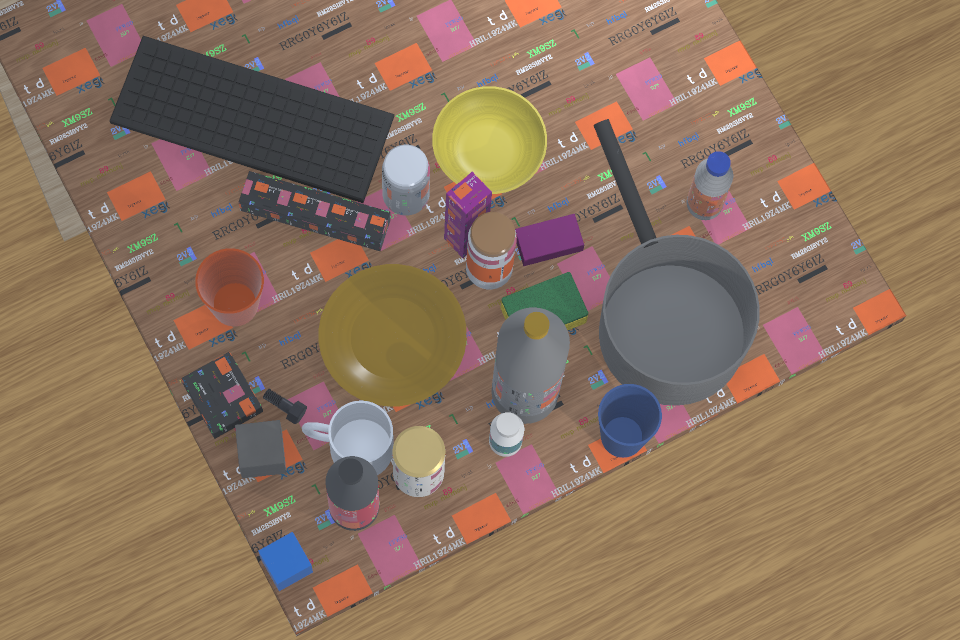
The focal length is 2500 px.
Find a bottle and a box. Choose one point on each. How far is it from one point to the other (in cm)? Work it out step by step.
Bottle: at (710, 186), depth: about 322.3 cm
Box: at (222, 395), depth: about 322.2 cm
Difference in the image plane: about 68.5 cm
Depth difference = 322.3 - 322.2 = 0.1 cm
Total distance = sqrt(difference in the image plane^2 + depth difference^2) = sqrt(68.5^2 + 0.1^2) = 68.5 cm
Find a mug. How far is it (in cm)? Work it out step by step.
Location: (357, 434)
Opposite edges: (335, 413), (388, 464)
Size in the image = sqrt((388 - 335)^2 + (464 - 413)^2) = 74 px
Physical size: about 9.4 cm
Depth = focal length * physical size / size in the image = 2500 * 9.4 / 74 = 317.6 cm
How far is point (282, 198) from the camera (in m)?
3.289
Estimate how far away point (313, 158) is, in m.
3.328
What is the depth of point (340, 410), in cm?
315.6
